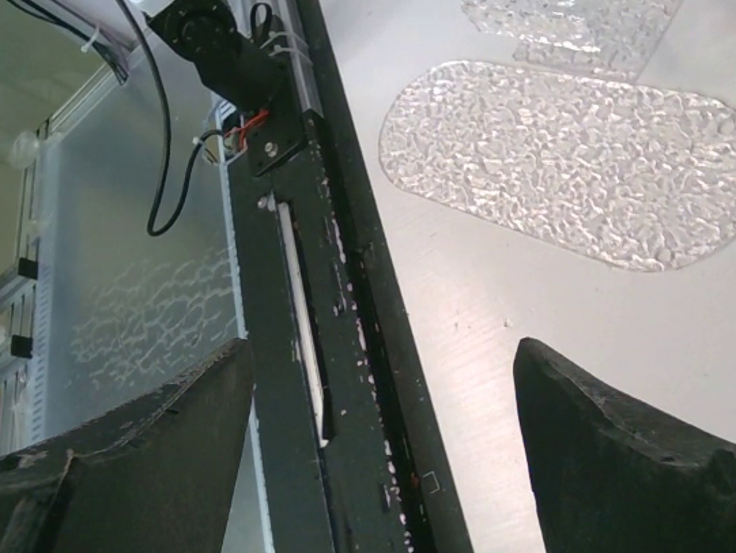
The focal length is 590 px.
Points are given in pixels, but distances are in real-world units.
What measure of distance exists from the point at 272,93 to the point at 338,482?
0.388 meters

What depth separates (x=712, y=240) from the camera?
32.4cm

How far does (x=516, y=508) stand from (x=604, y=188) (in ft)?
0.681

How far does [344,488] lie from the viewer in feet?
1.376

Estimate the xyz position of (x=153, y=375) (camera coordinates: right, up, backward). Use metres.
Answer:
(-0.217, -0.100, -0.599)

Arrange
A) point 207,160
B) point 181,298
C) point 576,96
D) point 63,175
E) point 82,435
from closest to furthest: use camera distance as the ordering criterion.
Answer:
point 82,435
point 576,96
point 181,298
point 207,160
point 63,175

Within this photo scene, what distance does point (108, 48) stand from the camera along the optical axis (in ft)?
2.812

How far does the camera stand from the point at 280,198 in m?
0.563

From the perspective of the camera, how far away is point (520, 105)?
43.1cm

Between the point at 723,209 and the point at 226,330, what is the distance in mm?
410

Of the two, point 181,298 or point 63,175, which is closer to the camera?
point 181,298

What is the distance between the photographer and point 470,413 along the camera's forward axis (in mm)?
383

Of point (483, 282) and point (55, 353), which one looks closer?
point (483, 282)

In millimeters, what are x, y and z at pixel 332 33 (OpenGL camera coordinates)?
(-35, 246, -598)

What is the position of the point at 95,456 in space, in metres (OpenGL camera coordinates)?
(-0.035, -0.023, -0.076)

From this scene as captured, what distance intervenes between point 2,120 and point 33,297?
0.343m

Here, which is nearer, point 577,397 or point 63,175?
point 577,397

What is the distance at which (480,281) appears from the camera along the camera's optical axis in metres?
0.408

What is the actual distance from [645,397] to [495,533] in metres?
0.121

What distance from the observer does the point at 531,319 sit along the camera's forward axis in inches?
14.81

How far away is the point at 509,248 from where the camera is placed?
40.2cm

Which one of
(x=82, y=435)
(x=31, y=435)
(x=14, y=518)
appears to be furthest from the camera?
(x=31, y=435)
